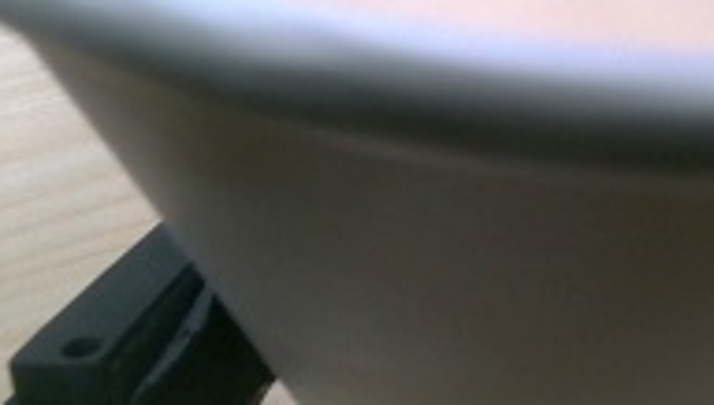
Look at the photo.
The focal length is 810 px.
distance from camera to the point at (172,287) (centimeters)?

around 7.8 centimetres

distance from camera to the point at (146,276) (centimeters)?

around 8.0 centimetres

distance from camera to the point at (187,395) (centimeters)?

around 7.7 centimetres

